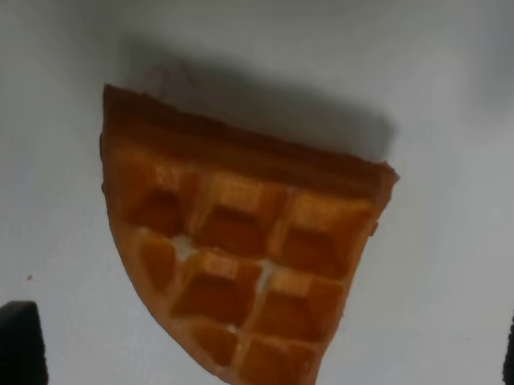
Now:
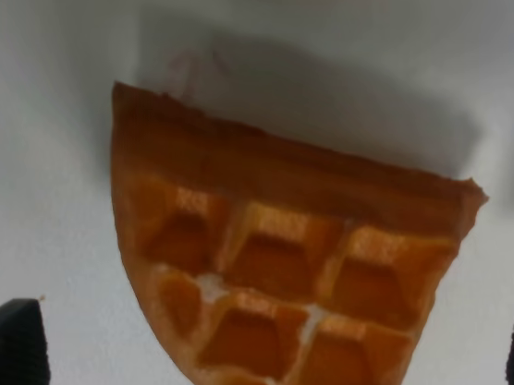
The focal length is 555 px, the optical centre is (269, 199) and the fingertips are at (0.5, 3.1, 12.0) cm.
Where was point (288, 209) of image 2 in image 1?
[244, 181]
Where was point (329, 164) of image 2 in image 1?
[275, 150]
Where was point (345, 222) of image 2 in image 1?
[288, 189]
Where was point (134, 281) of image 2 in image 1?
[119, 243]
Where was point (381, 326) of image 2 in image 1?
[319, 277]
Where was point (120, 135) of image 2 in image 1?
[110, 123]
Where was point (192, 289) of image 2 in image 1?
[168, 249]
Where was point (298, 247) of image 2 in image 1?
[253, 218]
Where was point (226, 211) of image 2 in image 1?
[195, 183]
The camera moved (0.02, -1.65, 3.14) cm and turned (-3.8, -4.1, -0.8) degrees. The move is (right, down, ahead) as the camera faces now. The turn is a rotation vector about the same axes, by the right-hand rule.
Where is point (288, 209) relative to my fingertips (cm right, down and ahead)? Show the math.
In image 1: (244, 181)
Lens distortion: small
With the camera's turn undone = (244, 181) rotated by (3.8, 4.1, 0.8) degrees = (284, 144)
Parallax in y = 144 − 209 = -65 px
Pixels from centre = 144 − 199 = -55 px
Depth = (focal length × move down − pixels from centre × move ahead) / parallax = (555 × (-1.65) − (-55) × 3.14) / (-65) = (-915.75 − (-172.7)) / (-65) = -743.05 / (-65) = 11.4 cm
Right of the camera = (x − centre x) × depth / focal length = (288 − 269) × 11.4 / 555 = 0.4 cm
Down from the camera = (y − centre y) × depth / focal length = (209 − 199) × 11.4 / 555 = 0.2 cm
Offset = (right, down, depth) − fingertips = (0.4, 0.2, 11.4) − (0.5, 3.1, 12.0) = (-0.1, -2.9, -0.6) cm
Between the fingers? no
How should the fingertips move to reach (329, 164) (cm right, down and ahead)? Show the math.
In image 1: (275, 150)
Lens distortion: small
With the camera's turn undone = (275, 150) rotated by (3.8, 4.1, 0.8) degrees = (316, 113)
Parallax in y = 113 − 164 = -51 px
Pixels from centre = 113 − 199 = -86 px
Depth = (focal length × move down − pixels from centre × move ahead) / parallax = (555 × (-1.65) − (-86) × 3.14) / (-51) = (-915.75 − (-270.04)) / (-51) = -645.71 / (-51) = 12.7 cm
Right of the camera = (x − centre x) × depth / focal length = (329 − 269) × 12.7 / 555 = 1.4 cm
Down from the camera = (y − centre y) × depth / focal length = (164 − 199) × 12.7 / 555 = -0.8 cm
Offset = (right, down, depth) − fingertips = (1.4, -0.8, 12.7) − (0.5, 3.1, 12.0) = (0.9, -3.9, 0.7) cm
Between the fingers? no
